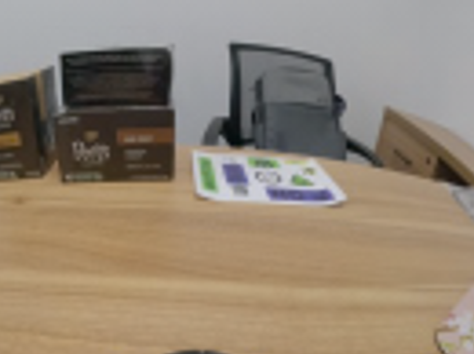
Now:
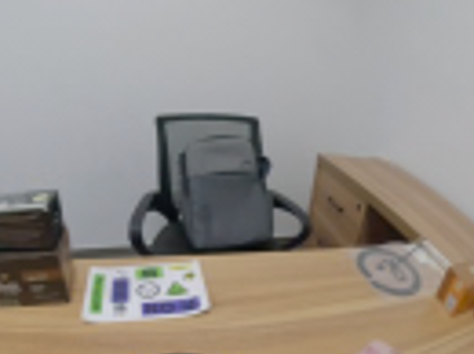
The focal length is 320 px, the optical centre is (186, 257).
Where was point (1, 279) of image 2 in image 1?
[86, 139]
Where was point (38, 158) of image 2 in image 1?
hidden
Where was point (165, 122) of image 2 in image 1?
[239, 49]
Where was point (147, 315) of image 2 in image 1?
[275, 199]
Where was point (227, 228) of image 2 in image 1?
hidden
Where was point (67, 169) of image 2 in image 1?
hidden
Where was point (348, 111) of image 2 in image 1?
[409, 75]
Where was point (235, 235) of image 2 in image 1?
hidden
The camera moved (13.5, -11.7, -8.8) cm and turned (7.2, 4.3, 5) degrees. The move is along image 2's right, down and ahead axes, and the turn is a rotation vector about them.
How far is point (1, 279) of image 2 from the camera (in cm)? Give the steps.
Match in image 1: (86, 139)
Lens distortion: too large to triangulate
Estimated depth ≈ 44.3 cm
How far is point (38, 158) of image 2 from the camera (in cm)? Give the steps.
Match in image 1: hidden, so can't triangulate
Estimated depth ≈ 150.6 cm
